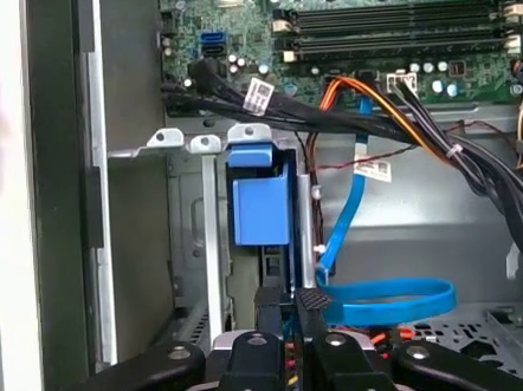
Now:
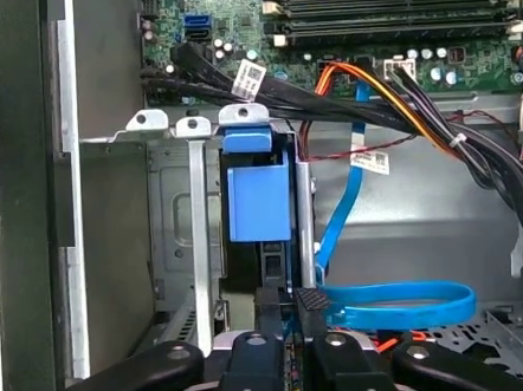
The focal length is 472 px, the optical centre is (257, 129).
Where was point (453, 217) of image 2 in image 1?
[454, 221]
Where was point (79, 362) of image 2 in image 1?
[108, 347]
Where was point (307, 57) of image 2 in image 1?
[314, 71]
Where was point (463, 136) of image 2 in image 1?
[459, 147]
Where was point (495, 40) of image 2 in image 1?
[494, 54]
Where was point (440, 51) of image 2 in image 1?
[441, 65]
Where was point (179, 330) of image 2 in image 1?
[196, 324]
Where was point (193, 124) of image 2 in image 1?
[205, 141]
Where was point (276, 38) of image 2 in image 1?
[285, 54]
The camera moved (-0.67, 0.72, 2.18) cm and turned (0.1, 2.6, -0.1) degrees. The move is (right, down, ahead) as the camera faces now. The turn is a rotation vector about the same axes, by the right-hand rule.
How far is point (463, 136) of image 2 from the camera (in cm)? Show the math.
Match in image 1: (459, 147)
Lens distortion: small
With the camera's turn undone = (459, 147) rotated by (-0.1, -2.6, 0.1) degrees = (434, 148)
Shift in x = 434 - 463 = -29 px
Pixels from centre = 434 - 257 = 177 px
Depth = (focal length * move right - pixels from centre * move ahead) / shift = (472 * (-0.67) - 177 * 2.18) / (-29) = (-316.24 - 385.86) / (-29) = -702.1 / (-29) = 24.2 cm
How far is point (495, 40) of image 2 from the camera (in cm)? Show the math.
Match in image 1: (494, 54)
Lens distortion: small
With the camera's turn undone = (494, 54) rotated by (-0.1, -2.6, 0.1) degrees = (468, 57)
Shift in x = 468 - 495 = -27 px
Pixels from centre = 468 - 257 = 211 px
Depth = (focal length * move right - pixels from centre * move ahead) / shift = (472 * (-0.67) - 211 * 2.18) / (-27) = (-316.24 - 459.98) / (-27) = -776.22 / (-27) = 28.7 cm
